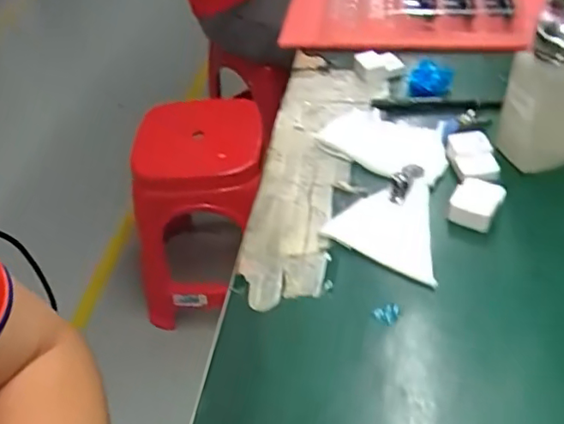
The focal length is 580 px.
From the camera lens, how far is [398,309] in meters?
0.443

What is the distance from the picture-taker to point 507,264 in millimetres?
462

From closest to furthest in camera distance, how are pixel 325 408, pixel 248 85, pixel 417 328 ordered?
pixel 325 408 < pixel 417 328 < pixel 248 85

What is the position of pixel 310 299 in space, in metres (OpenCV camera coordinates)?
(0.023, 0.068, 0.456)

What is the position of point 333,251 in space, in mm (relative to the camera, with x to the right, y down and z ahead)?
(43, 34, 489)

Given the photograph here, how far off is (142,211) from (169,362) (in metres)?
0.404

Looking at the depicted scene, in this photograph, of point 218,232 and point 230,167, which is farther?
point 218,232

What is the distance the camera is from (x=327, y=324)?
44.0 centimetres

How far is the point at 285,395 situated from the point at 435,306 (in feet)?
0.445

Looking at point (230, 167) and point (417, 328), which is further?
point (230, 167)

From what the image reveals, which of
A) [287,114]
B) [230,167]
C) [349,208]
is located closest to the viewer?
[349,208]

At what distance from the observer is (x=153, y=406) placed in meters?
1.365

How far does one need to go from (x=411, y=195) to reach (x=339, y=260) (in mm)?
101

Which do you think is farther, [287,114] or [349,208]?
[287,114]

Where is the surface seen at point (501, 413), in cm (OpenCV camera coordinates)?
(14.2, 13.0, 37.5)

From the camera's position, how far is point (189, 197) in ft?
3.601

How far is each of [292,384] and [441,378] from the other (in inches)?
4.02

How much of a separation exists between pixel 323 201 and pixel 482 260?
148mm

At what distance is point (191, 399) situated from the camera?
135.0 centimetres

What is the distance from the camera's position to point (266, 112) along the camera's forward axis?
4.678 feet

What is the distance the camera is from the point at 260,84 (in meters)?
1.410

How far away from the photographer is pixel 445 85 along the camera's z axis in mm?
643

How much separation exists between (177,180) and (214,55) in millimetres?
488
